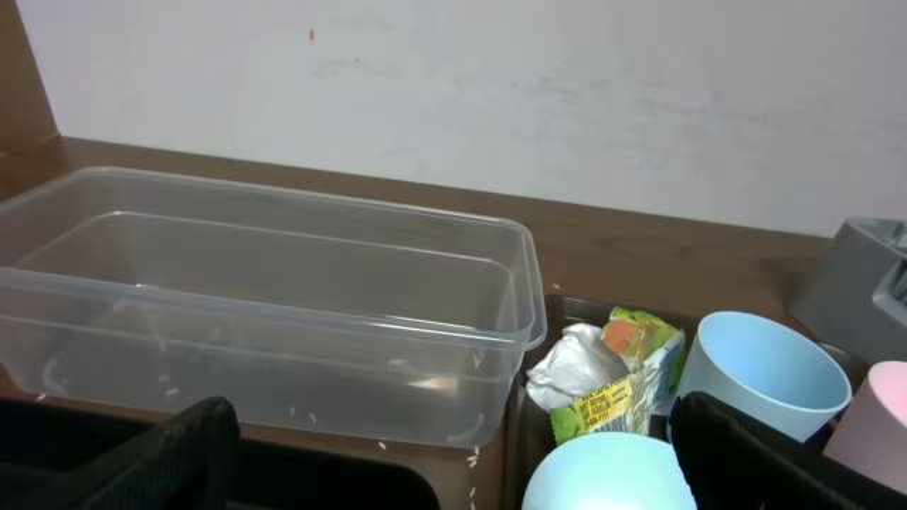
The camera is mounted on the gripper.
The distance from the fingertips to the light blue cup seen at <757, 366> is 26.4 centimetres.
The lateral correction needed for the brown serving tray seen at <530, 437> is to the right.
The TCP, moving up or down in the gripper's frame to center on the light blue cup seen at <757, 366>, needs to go 11.2 centimetres down.
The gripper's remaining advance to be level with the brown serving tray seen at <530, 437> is 13.8 centimetres.
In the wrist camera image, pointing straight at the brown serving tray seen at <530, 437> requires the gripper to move down.
